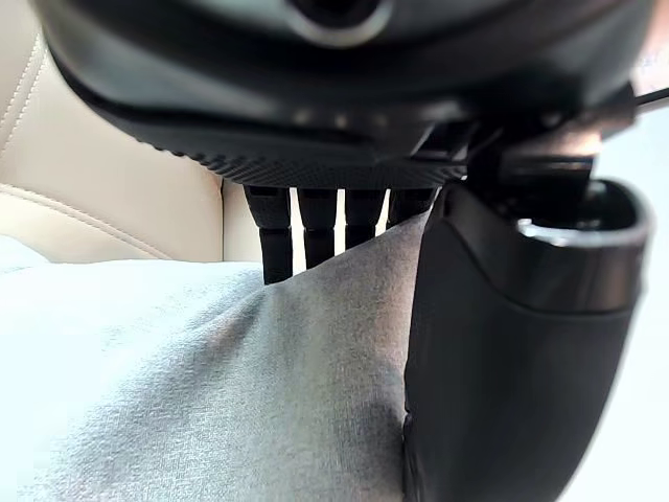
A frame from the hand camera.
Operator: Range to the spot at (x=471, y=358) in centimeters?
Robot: 5.4 cm
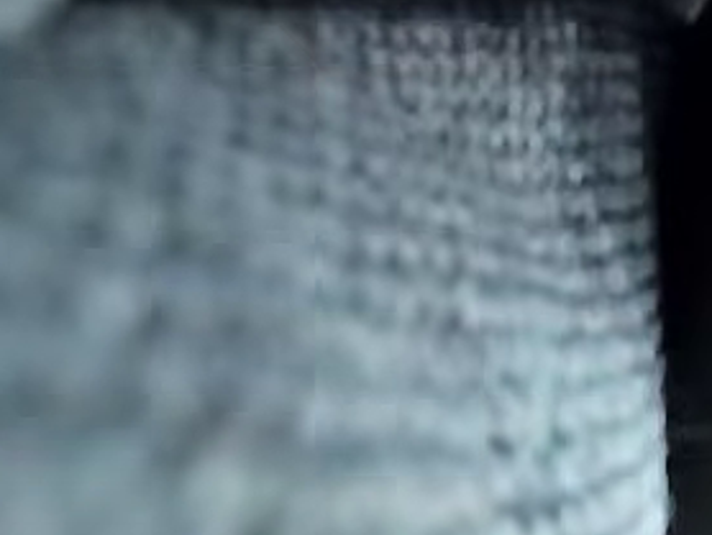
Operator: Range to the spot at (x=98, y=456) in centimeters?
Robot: 4.7 cm
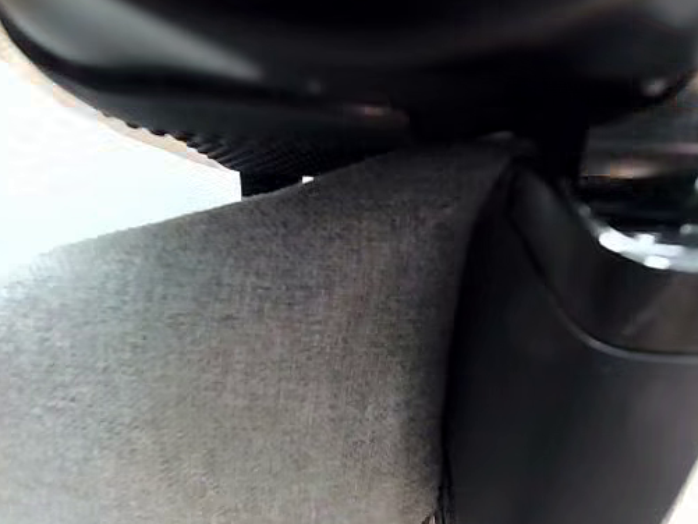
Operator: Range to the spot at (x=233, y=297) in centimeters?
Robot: 6.5 cm
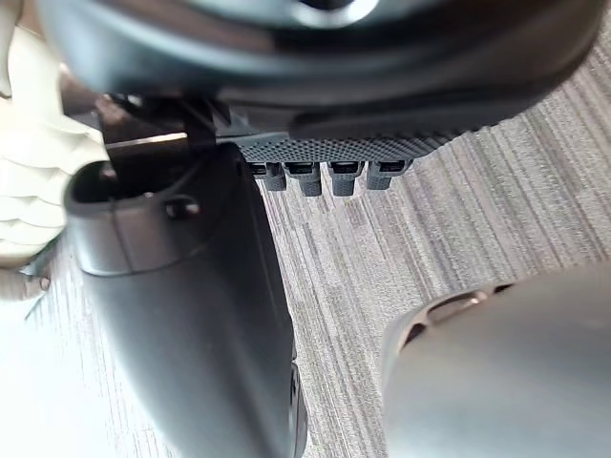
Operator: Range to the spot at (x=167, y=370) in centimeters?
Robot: 4.9 cm
